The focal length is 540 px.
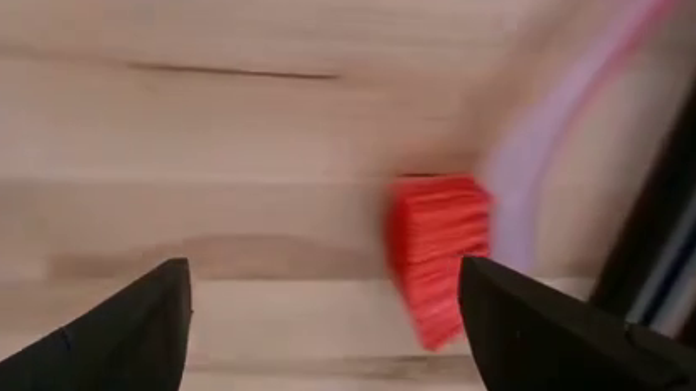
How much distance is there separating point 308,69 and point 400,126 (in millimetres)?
36

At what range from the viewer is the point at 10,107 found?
15.3 centimetres

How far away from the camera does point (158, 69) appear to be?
15.6cm

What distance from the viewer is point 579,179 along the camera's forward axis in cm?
20.6

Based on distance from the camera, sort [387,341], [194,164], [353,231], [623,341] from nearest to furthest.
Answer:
1. [623,341]
2. [194,164]
3. [353,231]
4. [387,341]

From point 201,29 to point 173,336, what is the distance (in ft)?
0.322

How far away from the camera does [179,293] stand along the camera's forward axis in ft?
0.293

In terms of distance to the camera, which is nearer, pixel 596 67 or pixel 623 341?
pixel 623 341

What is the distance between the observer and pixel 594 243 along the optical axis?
224 millimetres

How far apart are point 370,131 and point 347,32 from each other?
0.111 ft

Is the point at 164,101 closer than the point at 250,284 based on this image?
Yes

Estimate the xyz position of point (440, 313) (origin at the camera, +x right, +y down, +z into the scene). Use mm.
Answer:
(31, 40, 189)

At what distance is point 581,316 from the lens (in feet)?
0.276

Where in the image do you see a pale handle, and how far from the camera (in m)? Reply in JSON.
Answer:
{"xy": [591, 64], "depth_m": 0.180}

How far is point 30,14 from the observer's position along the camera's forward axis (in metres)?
0.141

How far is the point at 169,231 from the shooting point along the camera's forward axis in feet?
0.614

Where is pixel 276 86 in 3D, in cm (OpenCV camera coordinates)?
(-2.2, -3.4, 16.5)

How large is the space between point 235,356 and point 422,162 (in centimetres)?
11.4
